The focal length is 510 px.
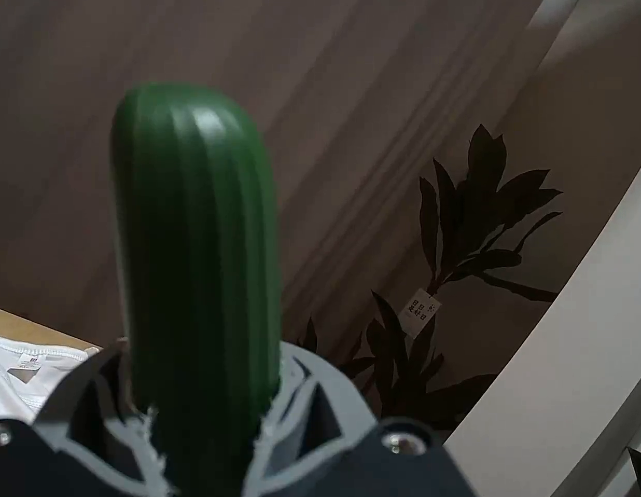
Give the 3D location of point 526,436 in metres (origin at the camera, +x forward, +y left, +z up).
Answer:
(0.973, -0.381, -0.344)

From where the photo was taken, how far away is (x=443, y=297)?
1.56 metres

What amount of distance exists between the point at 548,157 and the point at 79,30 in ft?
5.00

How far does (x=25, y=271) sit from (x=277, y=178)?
676 millimetres

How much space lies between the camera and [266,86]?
120.7cm

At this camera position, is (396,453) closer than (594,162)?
Yes

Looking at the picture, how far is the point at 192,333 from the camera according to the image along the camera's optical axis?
86mm

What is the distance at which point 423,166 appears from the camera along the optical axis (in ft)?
5.53

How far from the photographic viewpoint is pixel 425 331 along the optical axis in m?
1.50

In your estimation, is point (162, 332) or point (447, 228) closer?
point (162, 332)

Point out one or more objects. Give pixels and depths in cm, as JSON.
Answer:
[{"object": "handle", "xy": [196, 328], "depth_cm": 8.6}]

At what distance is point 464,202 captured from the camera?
1499 millimetres

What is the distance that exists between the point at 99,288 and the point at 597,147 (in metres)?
1.59

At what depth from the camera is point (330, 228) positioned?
1542 millimetres

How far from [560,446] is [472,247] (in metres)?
0.66

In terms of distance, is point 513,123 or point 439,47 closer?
point 439,47

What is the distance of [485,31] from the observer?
5.233ft

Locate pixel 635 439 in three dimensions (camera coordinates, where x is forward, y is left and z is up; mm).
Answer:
(1276, -784, -473)
